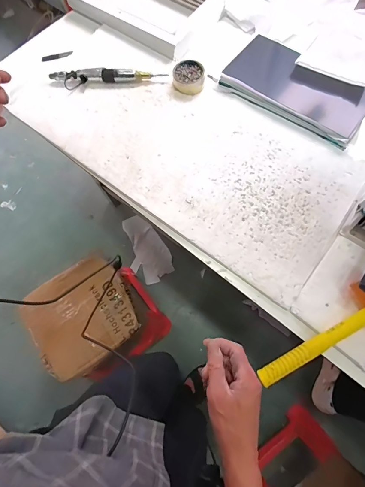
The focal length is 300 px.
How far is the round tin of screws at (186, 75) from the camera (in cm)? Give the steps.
Edge pixels: (188, 59), (188, 95)
Physical size ~ 9.6 cm
Size in pixels = 95 - 59 = 36 px
Distance from the camera = focal length * physical size / size in pixels = 300 * 9.6 / 36 = 80.0 cm
